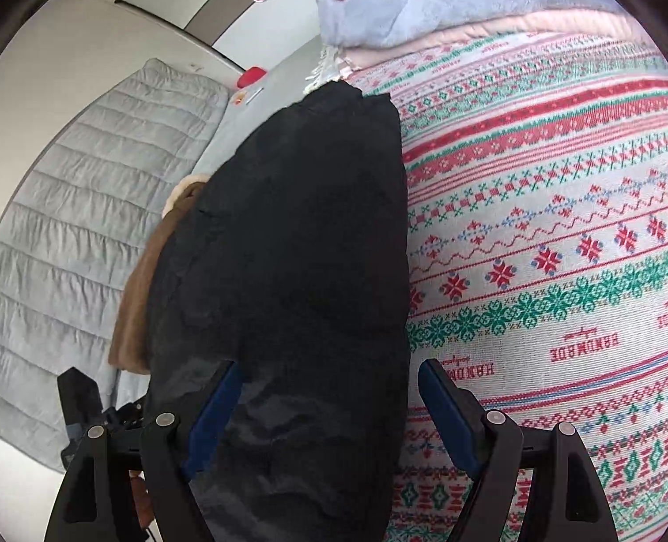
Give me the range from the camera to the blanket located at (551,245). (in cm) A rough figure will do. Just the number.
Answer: 11
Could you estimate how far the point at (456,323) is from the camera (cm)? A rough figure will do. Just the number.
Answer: 13
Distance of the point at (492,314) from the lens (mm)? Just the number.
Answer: 121
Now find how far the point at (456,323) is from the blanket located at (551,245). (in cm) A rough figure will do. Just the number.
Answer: 7
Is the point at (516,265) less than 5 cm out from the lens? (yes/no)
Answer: No
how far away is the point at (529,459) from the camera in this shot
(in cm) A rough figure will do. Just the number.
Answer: 5
